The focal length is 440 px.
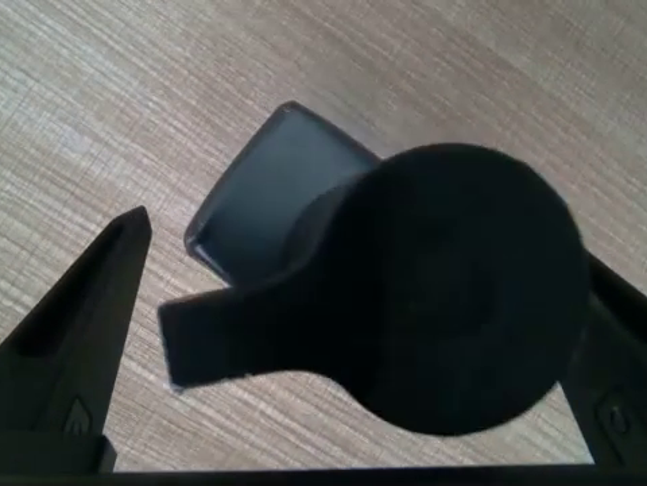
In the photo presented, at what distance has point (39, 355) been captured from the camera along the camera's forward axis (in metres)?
0.071

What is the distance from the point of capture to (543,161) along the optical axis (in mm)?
209

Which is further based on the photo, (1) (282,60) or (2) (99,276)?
(1) (282,60)

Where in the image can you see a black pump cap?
[448,282]

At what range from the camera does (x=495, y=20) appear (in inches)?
8.14

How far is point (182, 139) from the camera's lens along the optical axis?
0.579 ft

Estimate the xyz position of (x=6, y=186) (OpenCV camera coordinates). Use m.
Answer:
(-0.125, -0.022, 0.162)

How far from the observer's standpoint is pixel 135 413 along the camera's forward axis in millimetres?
170

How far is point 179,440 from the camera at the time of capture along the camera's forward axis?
0.570ft

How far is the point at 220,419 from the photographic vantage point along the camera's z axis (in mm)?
177

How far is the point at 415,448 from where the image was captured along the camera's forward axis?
19.5 centimetres

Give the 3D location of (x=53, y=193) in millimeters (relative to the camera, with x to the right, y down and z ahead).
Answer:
(-107, -20, 165)

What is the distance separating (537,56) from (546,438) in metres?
0.175

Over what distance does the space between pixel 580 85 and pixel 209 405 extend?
8.65 inches

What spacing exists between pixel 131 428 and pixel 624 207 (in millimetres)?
240

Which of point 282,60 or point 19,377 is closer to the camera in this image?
point 19,377

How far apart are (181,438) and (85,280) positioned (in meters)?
0.113
